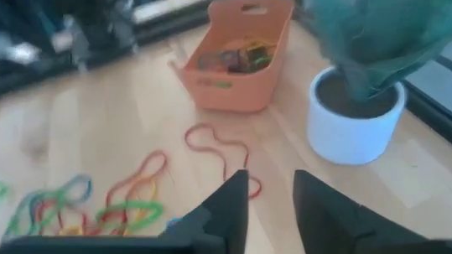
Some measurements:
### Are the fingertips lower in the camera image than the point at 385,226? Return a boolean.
false

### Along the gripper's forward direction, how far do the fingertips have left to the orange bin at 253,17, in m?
0.420 m

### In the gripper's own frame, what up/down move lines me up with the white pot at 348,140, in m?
down by 0.043 m

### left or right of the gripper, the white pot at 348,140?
right

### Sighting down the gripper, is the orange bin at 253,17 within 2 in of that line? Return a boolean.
false

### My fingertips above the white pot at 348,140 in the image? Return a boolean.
false

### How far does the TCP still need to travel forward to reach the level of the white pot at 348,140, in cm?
17.5 cm

